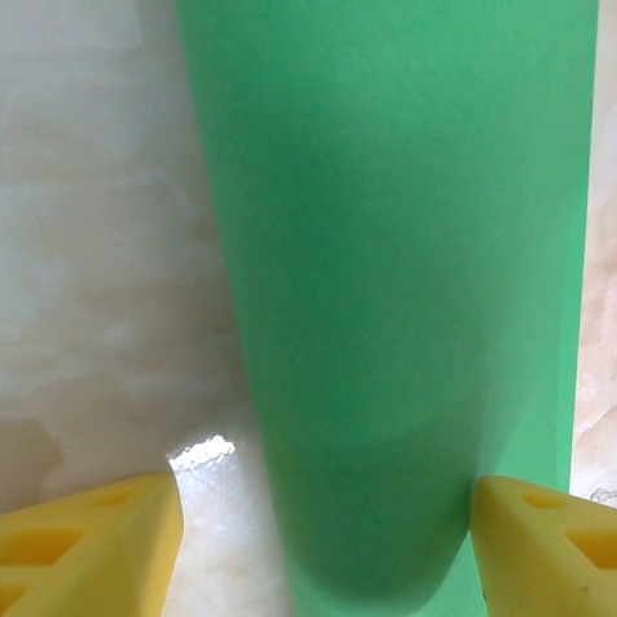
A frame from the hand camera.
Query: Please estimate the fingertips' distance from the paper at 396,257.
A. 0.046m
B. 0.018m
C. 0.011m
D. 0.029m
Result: A.
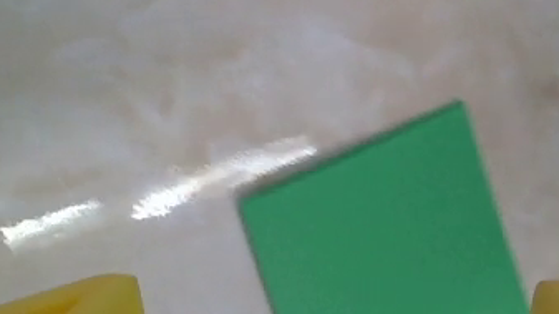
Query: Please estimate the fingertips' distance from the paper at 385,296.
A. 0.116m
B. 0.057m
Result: A.
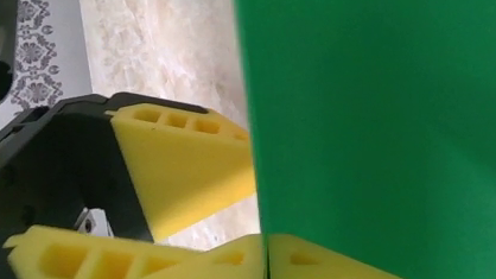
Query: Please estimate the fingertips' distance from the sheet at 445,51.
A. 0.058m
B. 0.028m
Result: A.
